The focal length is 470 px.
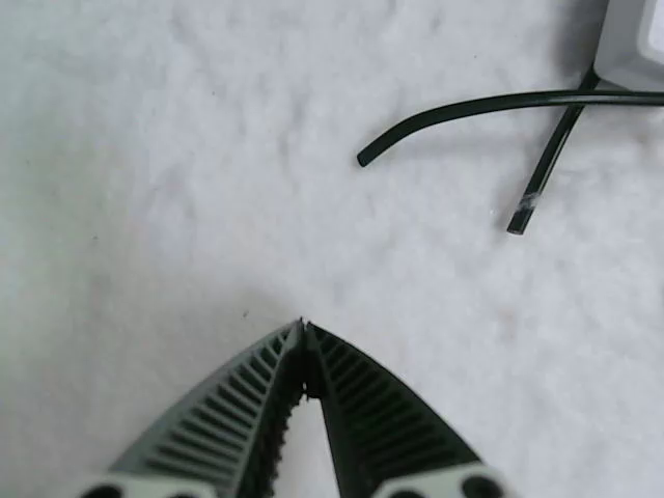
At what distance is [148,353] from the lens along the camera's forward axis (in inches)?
5.67

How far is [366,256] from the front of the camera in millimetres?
145

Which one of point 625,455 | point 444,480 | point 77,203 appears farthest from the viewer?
point 77,203

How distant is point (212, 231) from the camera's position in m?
0.15

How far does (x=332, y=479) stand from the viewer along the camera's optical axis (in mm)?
134

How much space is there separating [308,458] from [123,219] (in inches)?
3.71

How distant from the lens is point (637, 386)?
133 millimetres

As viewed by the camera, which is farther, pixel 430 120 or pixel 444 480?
pixel 430 120

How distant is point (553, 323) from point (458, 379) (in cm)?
3.3

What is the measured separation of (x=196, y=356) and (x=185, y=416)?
54 millimetres

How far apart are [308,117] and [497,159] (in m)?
0.06

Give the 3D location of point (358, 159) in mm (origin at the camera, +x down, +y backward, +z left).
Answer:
(-29, -149, -8)

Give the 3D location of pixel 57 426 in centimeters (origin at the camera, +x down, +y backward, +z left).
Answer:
(5.3, -14.2, 8.3)

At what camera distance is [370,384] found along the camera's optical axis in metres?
0.10

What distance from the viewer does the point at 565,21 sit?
155mm

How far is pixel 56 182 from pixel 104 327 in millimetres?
52

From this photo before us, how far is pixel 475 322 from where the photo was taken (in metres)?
0.14

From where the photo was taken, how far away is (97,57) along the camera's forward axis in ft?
0.54

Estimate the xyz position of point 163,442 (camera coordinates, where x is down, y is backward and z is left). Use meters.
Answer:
(0.034, -0.084, 0.030)

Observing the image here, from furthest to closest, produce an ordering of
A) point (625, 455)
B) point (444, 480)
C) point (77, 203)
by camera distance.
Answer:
point (77, 203) → point (625, 455) → point (444, 480)

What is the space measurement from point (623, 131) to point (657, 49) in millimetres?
25

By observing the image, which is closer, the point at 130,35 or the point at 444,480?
the point at 444,480
